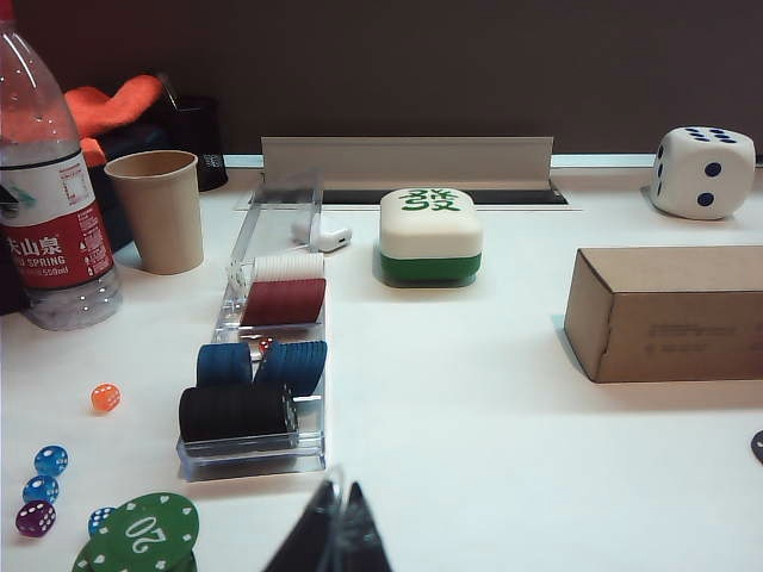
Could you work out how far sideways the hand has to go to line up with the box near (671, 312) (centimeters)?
For the box near (671, 312): 18 centimeters right.
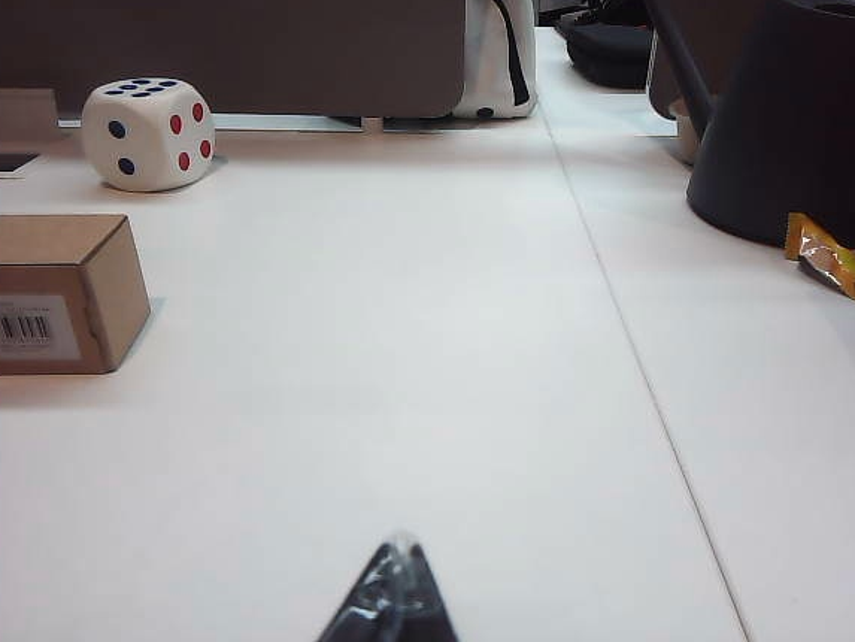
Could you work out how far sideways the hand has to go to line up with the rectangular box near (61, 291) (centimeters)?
For the rectangular box near (61, 291): 20 centimeters left.
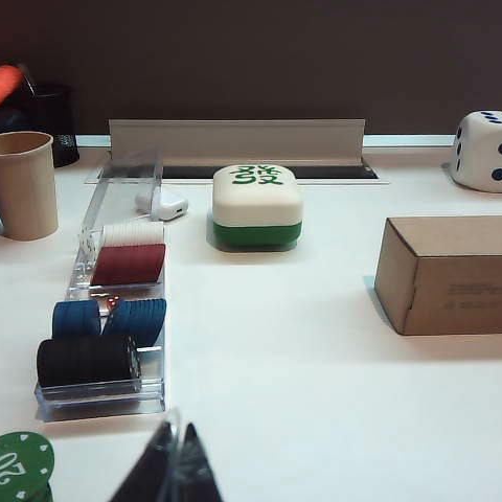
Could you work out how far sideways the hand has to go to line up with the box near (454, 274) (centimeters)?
For the box near (454, 274): 17 centimeters right.
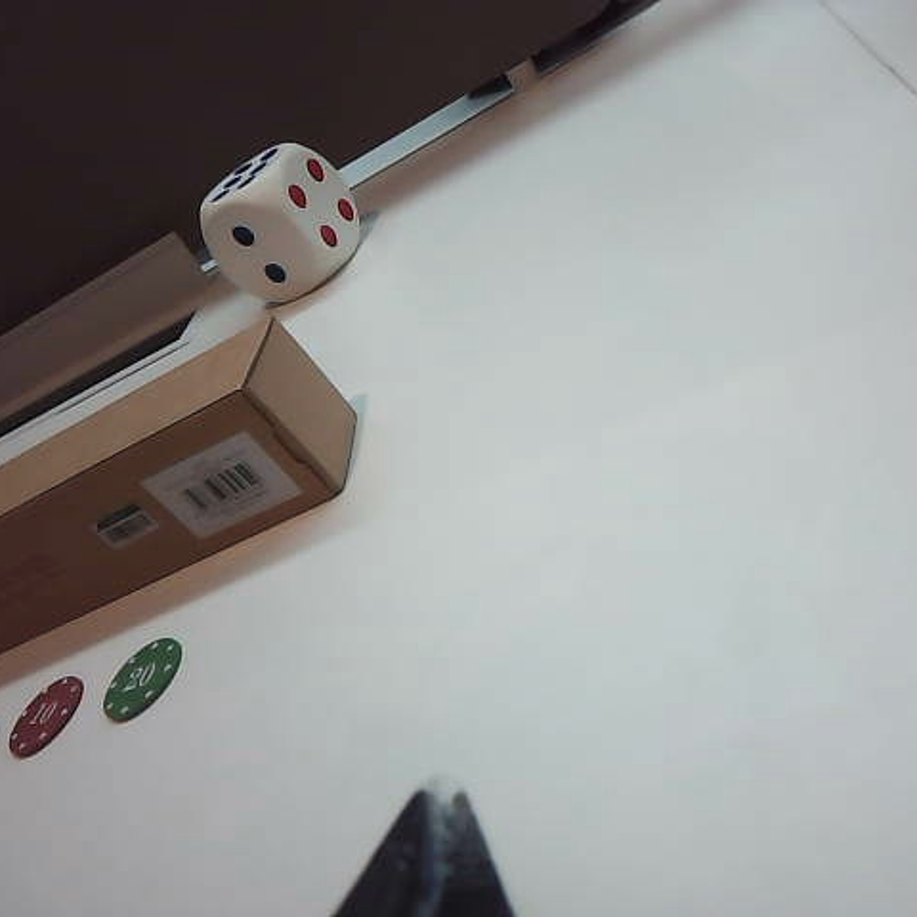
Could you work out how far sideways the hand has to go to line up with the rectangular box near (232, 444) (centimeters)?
For the rectangular box near (232, 444): 12 centimeters left.
